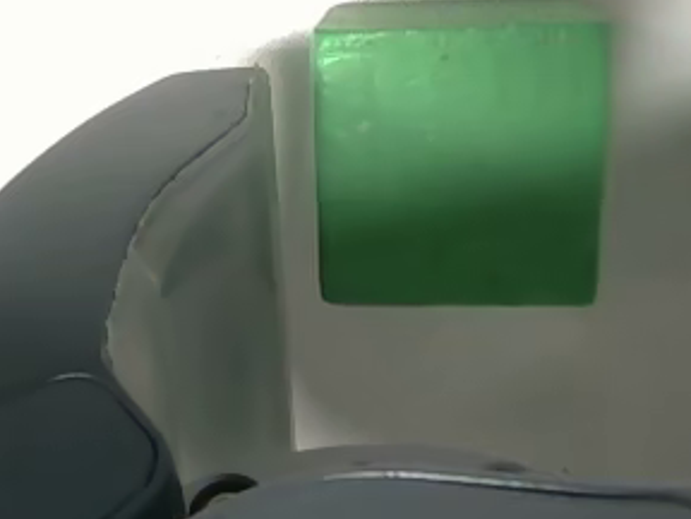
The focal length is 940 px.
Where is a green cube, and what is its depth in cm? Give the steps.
Location: (464, 152)
Edge pixels: (315, 152), (608, 152)
Size in pixels = 608 − 315 = 293 px
Physical size ≈ 4.0 cm
Distance from the camera = focal length × physical size / size in pixels = 940 × 4.0 / 293 = 12.8 cm
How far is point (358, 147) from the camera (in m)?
0.13
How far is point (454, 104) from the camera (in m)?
0.13
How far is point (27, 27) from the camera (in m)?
0.17
